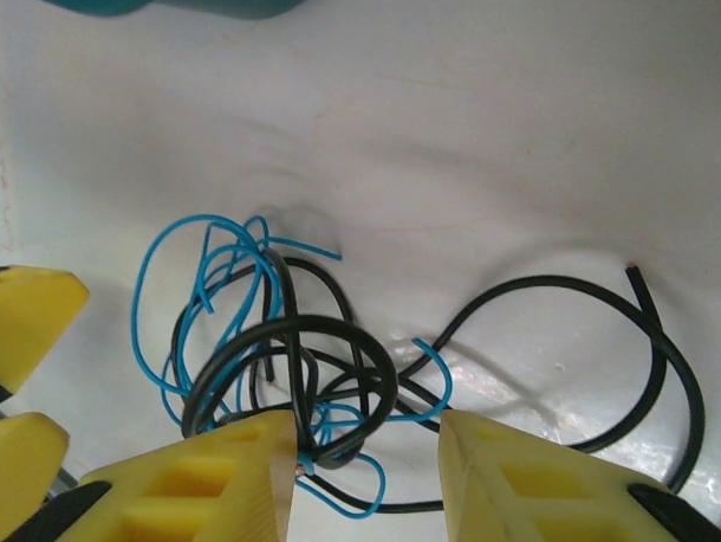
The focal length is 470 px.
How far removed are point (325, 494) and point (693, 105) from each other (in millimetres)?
189

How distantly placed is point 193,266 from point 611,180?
6.70 inches

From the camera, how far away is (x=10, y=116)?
26.2cm

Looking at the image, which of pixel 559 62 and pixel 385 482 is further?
pixel 385 482

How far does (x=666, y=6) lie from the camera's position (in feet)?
0.349

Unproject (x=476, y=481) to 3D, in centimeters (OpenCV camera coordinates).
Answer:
(1.7, 3.0, 6.6)

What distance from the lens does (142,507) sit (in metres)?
0.060

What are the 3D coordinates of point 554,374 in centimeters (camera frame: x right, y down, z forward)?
(5.9, 3.1, 13.9)

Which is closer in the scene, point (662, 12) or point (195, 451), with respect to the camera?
point (195, 451)

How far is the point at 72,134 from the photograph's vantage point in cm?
23.6

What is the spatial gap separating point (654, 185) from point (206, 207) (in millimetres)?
163

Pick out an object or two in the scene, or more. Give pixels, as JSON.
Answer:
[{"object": "cables", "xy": [281, 350]}]

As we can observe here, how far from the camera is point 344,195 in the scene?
162mm

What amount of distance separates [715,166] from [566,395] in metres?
0.073

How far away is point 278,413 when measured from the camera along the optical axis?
8.9 cm

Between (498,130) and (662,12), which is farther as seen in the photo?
(498,130)

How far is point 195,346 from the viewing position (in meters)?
0.223

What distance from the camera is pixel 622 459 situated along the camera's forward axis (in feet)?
0.443
